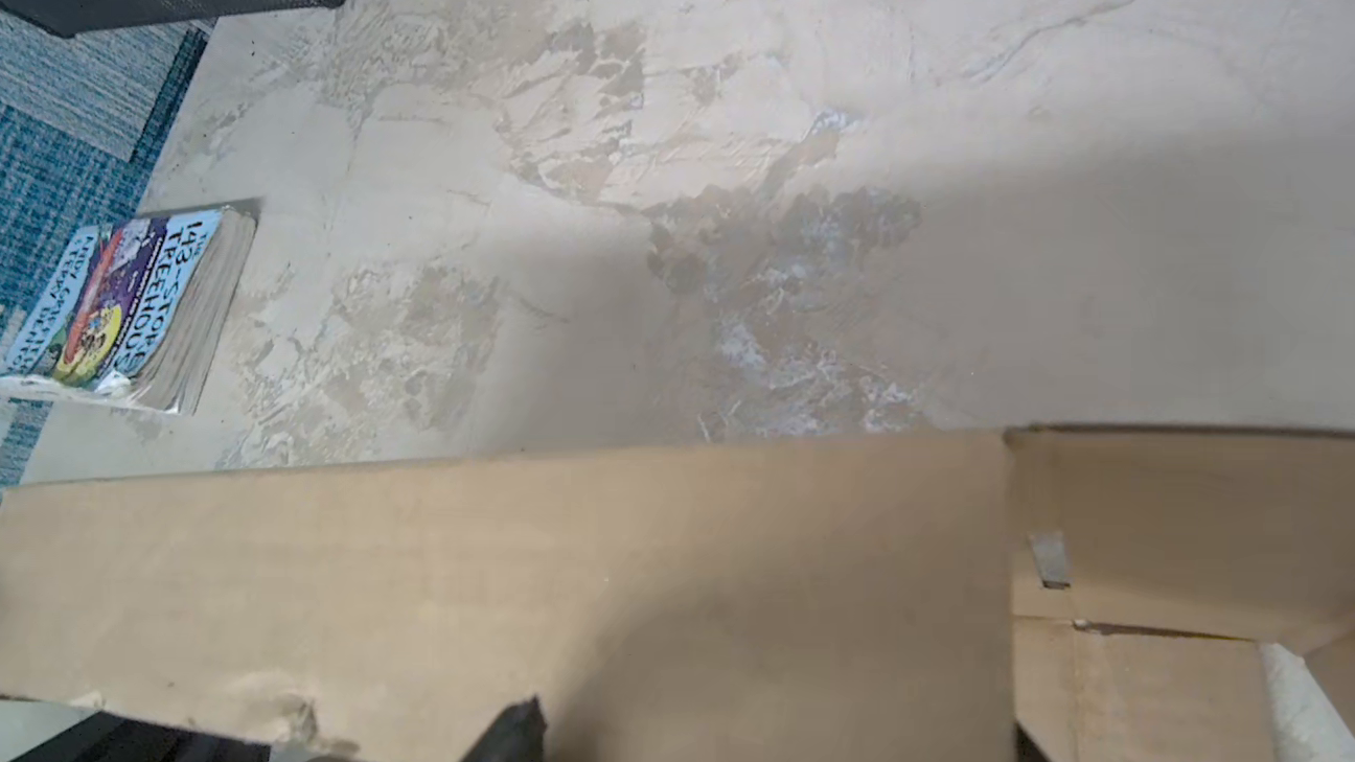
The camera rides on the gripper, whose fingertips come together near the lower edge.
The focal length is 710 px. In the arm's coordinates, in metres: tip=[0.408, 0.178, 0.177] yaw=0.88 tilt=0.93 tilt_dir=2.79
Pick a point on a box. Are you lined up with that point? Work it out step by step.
Box: pixel (745, 609)
Spot straight below the gripper: (744, 754)
Error right in the image ≈ 0.001 m
Error up in the image ≈ 0.018 m
Image right, in the arm's axes = (cos(yaw), sin(yaw)) = (cos(0.88), sin(0.88)) = (0.637, 0.771)
Image up, in the arm's axes = (-sin(yaw), cos(yaw)) = (-0.771, 0.637)
Move = error right × image right + error up × image up = 0.001 × (0.637, 0.771) + 0.018 × (-0.771, 0.637) = (-0.013, 0.012) m
New position = tip + move = (0.408, 0.178) + (-0.013, 0.012) = (0.395, 0.190) m
Length of the move = √((-0.013)² + 0.012²) = 0.018 m
Lined up (within 0.02 m)? 0.018 < 0.02, so yes
